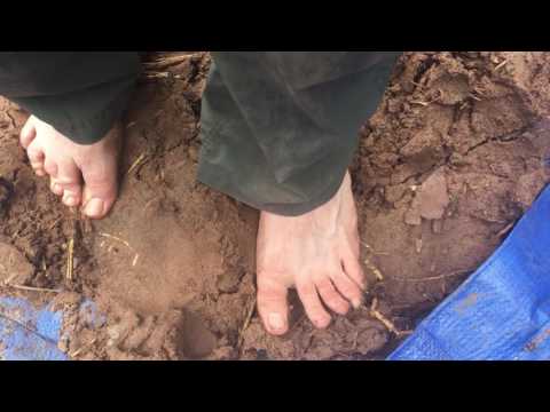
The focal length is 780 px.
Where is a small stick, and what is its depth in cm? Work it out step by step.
Location: (434, 277)
Edges: (392, 279), (472, 270)
Size in pixels = √((472 - 392)² + (279 - 270)²) = 81 px
Physical size ≈ 8.0 cm
Distance = focal length · physical size / size in pixels = 780 · 8.0 / 81 = 77.0 cm
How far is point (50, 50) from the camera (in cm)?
62.4
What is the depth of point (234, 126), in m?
0.65
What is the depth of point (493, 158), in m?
0.79
